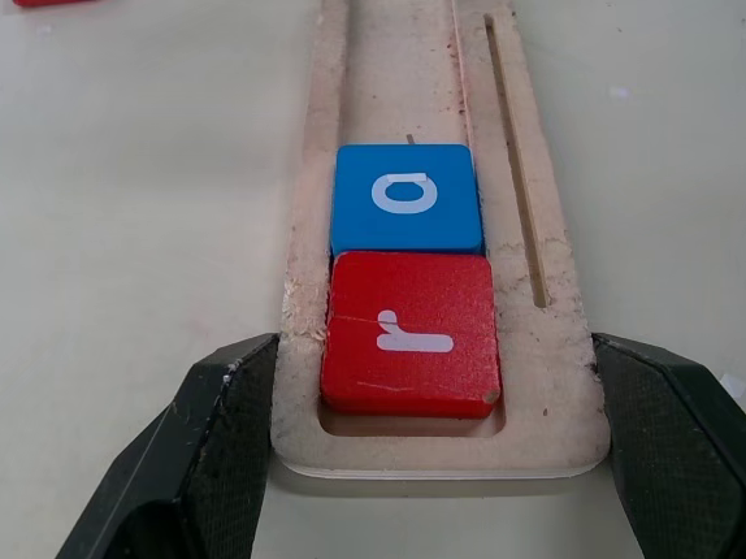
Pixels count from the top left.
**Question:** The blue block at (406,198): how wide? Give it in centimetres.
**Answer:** 3.0 cm, roughly.

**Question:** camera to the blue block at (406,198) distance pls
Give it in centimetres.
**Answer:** Estimated at 10.6 cm.

